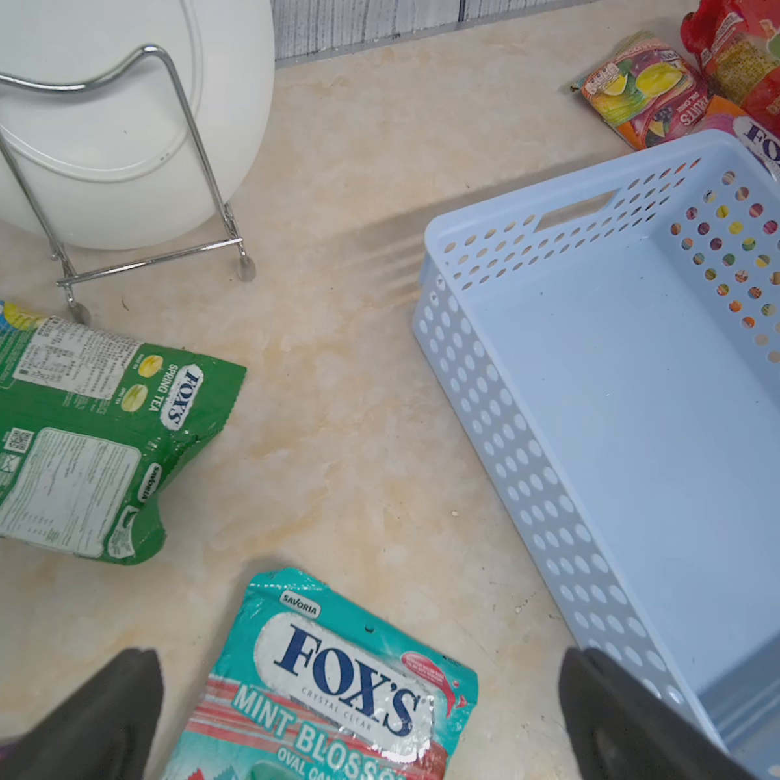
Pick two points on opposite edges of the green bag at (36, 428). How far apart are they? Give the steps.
Physical size ≈ 12.2 cm
Edge pixels: (4, 536), (68, 321)
Size in pixels = √((68 − 4)² + (536 − 321)²) = 224 px
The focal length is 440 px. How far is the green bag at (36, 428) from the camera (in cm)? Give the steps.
Distance = focal length × physical size ÷ size in pixels = 440 × 12.2 ÷ 224 = 24.0 cm
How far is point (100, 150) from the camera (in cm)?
22.3
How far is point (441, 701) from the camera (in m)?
0.230
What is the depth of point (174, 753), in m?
0.211
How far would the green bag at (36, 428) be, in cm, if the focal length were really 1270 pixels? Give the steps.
Distance = focal length × physical size ÷ size in pixels = 1270 × 12.2 ÷ 224 = 69.2 cm
